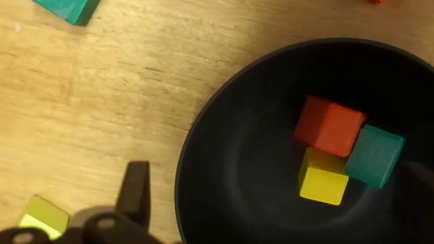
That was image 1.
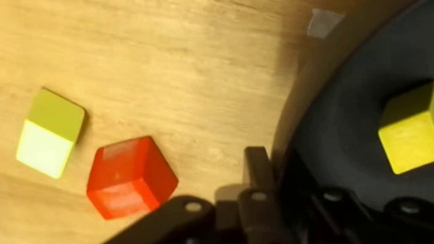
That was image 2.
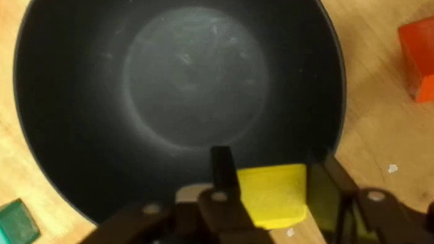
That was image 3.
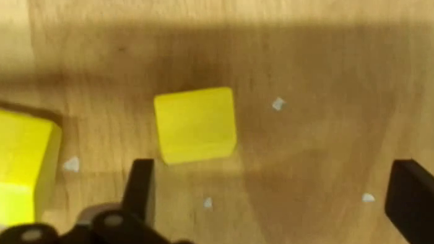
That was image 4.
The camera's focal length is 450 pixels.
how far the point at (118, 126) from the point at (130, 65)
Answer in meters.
~0.025 m
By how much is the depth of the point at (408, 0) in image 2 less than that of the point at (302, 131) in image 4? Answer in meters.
0.070 m
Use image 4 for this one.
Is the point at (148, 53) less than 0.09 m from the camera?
No
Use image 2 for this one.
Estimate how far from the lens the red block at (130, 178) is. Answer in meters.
~0.247 m
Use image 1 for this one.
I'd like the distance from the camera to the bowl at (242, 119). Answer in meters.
~0.301 m
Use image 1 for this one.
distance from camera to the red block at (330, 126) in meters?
~0.272 m
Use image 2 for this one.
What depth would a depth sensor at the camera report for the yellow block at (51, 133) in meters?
~0.237 m
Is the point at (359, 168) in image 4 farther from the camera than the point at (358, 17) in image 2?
Yes
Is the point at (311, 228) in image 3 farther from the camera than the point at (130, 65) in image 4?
Yes
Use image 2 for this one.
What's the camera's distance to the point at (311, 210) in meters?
~0.131 m
